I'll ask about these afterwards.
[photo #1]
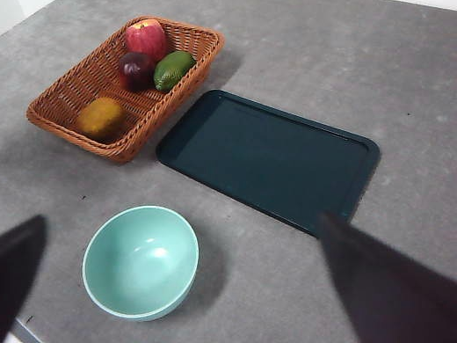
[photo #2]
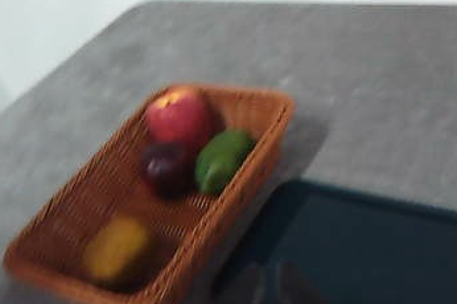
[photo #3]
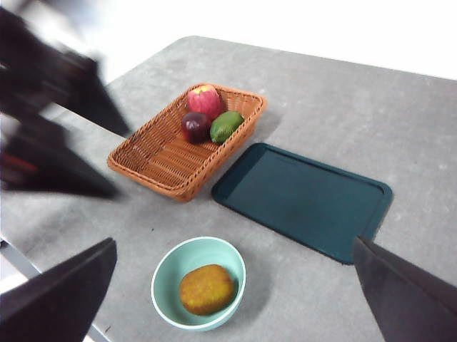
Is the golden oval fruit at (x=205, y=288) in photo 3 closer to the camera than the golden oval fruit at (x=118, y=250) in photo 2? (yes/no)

yes

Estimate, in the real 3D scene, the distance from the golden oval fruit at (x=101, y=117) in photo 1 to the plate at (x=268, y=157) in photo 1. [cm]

23.5 cm

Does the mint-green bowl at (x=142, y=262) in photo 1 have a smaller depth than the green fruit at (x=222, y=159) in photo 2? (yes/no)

yes

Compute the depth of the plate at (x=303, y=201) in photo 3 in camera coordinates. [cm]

52.6 cm

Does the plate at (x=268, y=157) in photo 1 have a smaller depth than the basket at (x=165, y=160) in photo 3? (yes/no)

yes

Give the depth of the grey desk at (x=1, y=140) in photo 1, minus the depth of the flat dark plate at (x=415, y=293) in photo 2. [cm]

15.4 cm

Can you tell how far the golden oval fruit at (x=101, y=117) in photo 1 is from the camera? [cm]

55.0 cm

